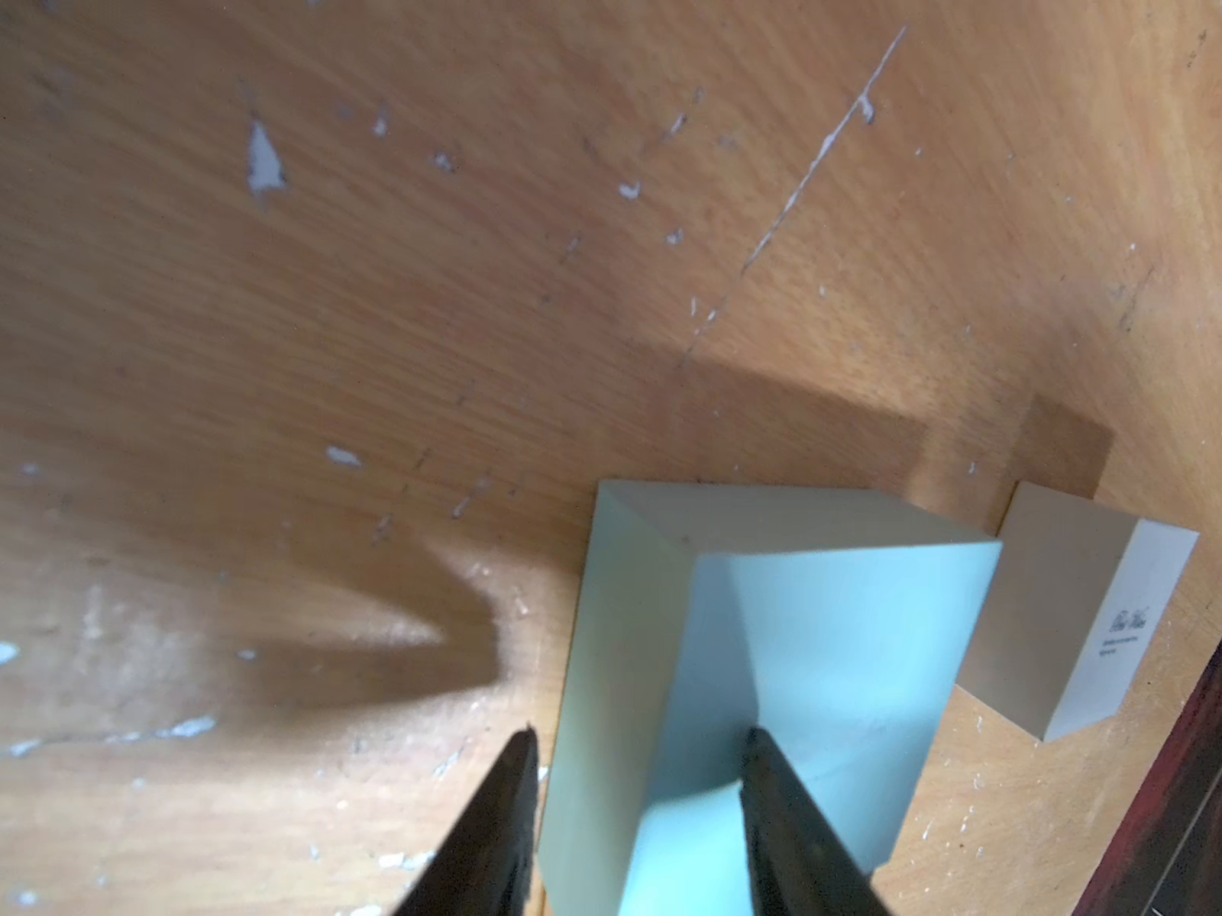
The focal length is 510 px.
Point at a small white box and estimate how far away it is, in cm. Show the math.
Pixel: (1091, 567)
Edges: (1017, 724), (1109, 508)
Apparent span = √((1109 − 1017)² + (724 − 508)²) = 235 px
Real span ≈ 8.0 cm
Distance from the camera = focal length × real span / apparent span = 510 × 8.0 / 235 = 17.4 cm
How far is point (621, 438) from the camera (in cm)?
10.6
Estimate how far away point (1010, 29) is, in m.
0.127
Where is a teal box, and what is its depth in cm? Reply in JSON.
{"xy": [786, 608], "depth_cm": 8.8}
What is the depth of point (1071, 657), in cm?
17.9
